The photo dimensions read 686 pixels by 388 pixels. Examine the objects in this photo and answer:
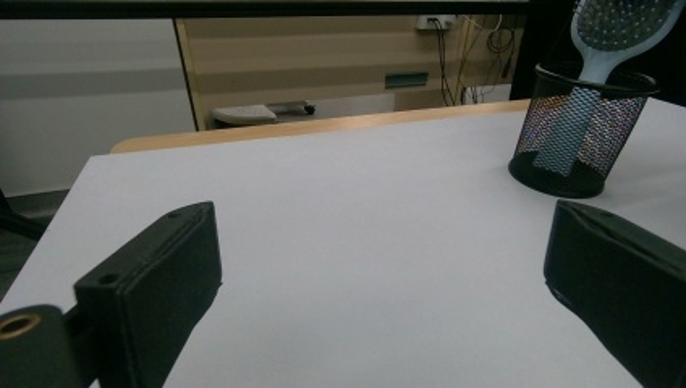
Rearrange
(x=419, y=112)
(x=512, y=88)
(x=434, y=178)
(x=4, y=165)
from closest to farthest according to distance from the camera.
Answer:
1. (x=434, y=178)
2. (x=419, y=112)
3. (x=4, y=165)
4. (x=512, y=88)

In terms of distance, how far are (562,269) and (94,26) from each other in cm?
140.5

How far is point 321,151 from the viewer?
1.233ft

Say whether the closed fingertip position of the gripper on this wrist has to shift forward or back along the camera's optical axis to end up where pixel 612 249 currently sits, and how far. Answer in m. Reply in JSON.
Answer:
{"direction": "back", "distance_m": 0.043}

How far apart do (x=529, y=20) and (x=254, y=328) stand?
1.58 meters

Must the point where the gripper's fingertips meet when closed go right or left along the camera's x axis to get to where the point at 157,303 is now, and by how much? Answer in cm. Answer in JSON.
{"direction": "left", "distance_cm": 4.5}

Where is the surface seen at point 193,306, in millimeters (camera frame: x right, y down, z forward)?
(-34, 25, 79)

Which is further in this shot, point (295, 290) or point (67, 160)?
point (67, 160)

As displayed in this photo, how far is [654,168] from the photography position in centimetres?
35.9

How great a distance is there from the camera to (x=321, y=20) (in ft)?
4.33

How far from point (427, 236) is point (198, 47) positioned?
1.26m

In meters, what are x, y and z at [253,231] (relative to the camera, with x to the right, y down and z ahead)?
(-0.067, 0.028, 0.259)

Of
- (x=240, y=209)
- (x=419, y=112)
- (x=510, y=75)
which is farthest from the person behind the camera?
(x=510, y=75)

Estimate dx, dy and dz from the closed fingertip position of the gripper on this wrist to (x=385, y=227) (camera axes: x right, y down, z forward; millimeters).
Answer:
(22, 18, 154)

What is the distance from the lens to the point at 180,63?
1.22 m

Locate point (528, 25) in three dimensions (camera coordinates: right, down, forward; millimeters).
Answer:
(719, -660, 1359)

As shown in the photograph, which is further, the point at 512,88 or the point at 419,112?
the point at 512,88

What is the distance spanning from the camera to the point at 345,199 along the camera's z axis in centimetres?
29.8

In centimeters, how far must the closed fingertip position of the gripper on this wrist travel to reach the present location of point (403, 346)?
10.1

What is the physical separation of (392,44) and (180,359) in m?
1.50

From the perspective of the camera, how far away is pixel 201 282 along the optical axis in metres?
0.08

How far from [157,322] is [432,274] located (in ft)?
0.61

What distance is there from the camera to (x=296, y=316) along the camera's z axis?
7.71 inches

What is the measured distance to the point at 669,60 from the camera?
101.6 cm

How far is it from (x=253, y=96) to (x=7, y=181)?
2.937 feet

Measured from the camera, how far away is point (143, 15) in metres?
0.88

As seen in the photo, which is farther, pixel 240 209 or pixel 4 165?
pixel 4 165
